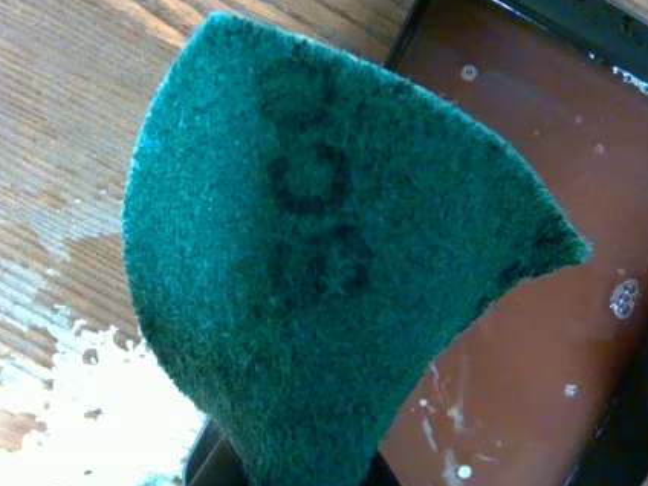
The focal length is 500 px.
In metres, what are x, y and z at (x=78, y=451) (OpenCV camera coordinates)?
(-0.124, 0.105, 0.241)

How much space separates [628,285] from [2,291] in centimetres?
31.2

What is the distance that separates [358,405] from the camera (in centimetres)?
6.4

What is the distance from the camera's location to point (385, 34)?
0.795 ft

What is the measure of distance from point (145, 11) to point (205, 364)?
21.6 cm

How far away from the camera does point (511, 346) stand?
253 mm

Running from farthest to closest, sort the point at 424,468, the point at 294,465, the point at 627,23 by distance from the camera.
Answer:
the point at 424,468 → the point at 627,23 → the point at 294,465

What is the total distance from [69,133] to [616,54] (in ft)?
0.856

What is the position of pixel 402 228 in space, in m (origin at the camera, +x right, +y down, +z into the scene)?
(0.010, -0.002, 0.065)

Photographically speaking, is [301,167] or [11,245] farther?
[11,245]

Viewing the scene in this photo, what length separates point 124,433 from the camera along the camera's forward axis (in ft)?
0.795

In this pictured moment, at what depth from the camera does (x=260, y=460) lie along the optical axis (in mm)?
64

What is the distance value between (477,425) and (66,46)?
272mm

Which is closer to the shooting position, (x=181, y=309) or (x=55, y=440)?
(x=181, y=309)

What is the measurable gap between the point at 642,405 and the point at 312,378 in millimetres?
242

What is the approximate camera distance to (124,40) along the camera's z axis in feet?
0.753

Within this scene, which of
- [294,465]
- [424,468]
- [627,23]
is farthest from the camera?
[424,468]

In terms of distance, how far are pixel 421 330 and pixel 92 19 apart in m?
0.233

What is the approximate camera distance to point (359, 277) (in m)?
0.065

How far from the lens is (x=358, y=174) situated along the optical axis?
2.56 inches

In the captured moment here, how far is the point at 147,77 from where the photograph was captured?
0.760 ft

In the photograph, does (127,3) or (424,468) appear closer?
(127,3)

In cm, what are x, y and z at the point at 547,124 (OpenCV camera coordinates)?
(10.9, -5.8, 24.8)
